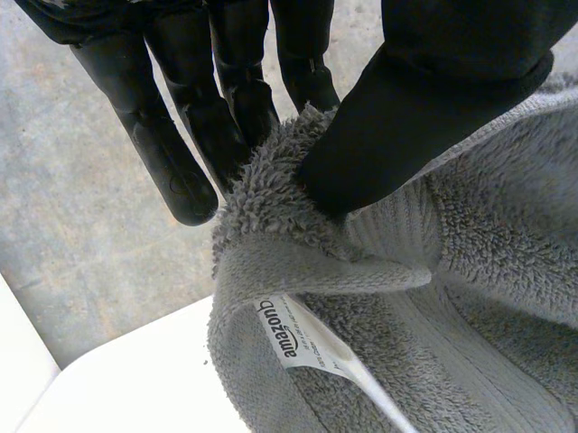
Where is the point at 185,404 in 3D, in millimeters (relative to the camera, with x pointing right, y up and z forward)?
(-114, -203, 385)

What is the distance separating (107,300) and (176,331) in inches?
5.36

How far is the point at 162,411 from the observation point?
38.8 cm

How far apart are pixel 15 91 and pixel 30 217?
7.17 inches

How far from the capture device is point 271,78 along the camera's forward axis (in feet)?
1.90

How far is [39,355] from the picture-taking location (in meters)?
0.52

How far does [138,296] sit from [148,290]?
1.8cm

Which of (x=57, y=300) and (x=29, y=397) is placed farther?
(x=57, y=300)

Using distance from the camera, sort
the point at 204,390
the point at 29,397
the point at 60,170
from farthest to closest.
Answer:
the point at 60,170
the point at 29,397
the point at 204,390

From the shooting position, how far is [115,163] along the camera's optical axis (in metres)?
0.54

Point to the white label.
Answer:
(293, 333)

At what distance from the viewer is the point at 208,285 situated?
607 mm

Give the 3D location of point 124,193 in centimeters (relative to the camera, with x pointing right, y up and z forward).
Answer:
(-26.0, 4.1, 55.3)

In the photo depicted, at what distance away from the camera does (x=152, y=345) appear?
0.52 metres

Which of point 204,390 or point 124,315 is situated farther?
point 124,315

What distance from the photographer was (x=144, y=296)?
0.58 m

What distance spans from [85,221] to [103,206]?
36 millimetres

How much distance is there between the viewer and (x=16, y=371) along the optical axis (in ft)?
1.53
